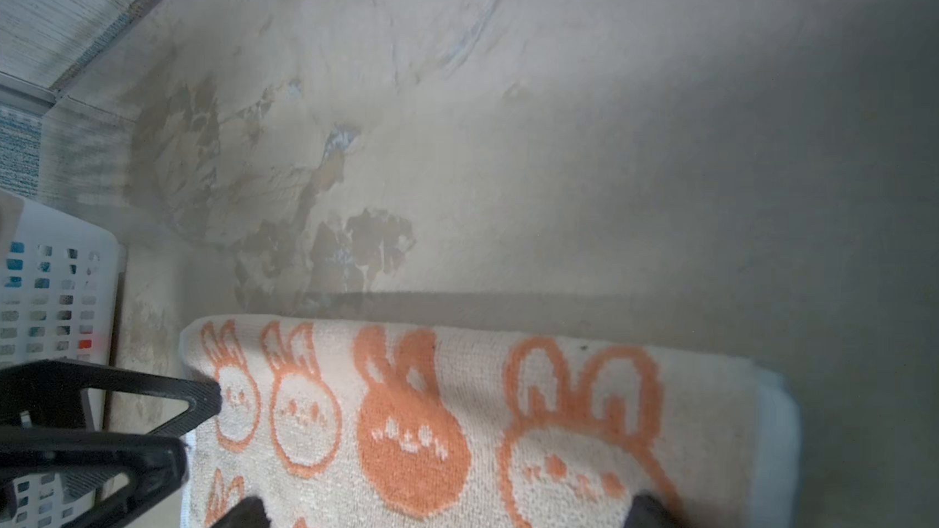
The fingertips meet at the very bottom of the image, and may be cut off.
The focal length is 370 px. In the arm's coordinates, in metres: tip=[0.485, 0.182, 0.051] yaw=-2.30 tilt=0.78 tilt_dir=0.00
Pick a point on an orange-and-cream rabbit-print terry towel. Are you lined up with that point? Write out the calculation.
Orange-and-cream rabbit-print terry towel: pixel (447, 461)
Going straight down, the gripper lands at: (492, 487)
Offset right in the image ~ -0.016 m
Offset up in the image ~ 0.006 m
Image right, in the arm's axes = (cos(yaw), sin(yaw)) = (cos(-2.30), sin(-2.30)) = (-0.666, -0.746)
Image up, in the arm's axes = (-sin(yaw), cos(yaw)) = (0.746, -0.666)
Move = offset right * image right + offset up * image up = -0.016 * (-0.666, -0.746) + 0.006 * (0.746, -0.666) = (0.015, 0.008) m
Goal = tip + move = (0.485, 0.182) + (0.015, 0.008) = (0.500, 0.190) m
Distance to move = sqrt(0.015**2 + 0.008**2) = 0.017 m
Lined up (within 0.02 m)? 0.017 < 0.02, so yes
